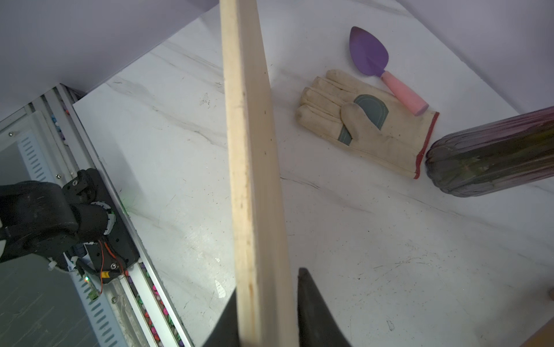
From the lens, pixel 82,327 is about 33.7 cm away.
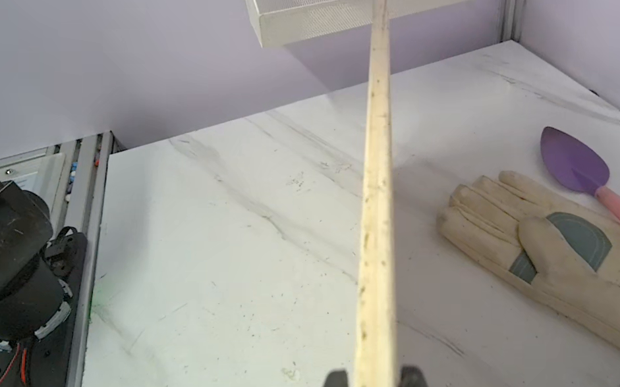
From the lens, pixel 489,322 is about 40.5 cm away.
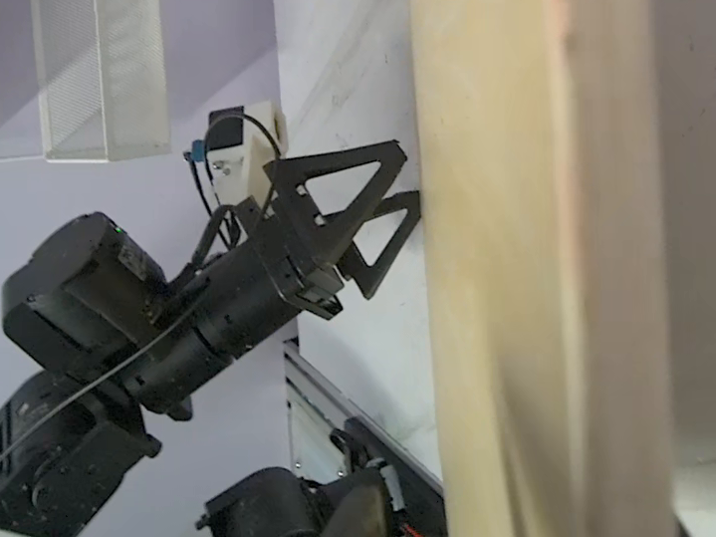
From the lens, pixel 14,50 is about 72.1 cm away.
